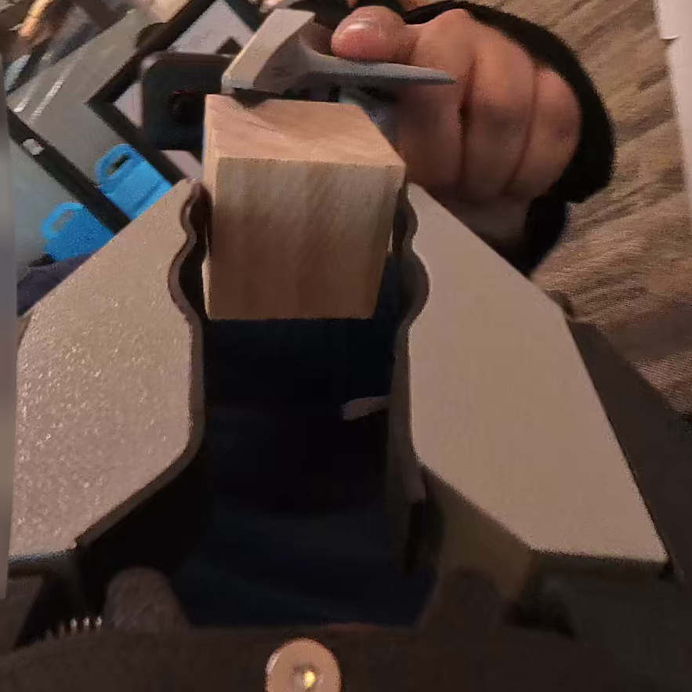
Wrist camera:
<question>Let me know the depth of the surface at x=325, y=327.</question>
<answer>44.5 cm</answer>
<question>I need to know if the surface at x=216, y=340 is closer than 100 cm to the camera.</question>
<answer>yes</answer>
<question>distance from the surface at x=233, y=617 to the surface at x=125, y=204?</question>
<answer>168.0 cm</answer>
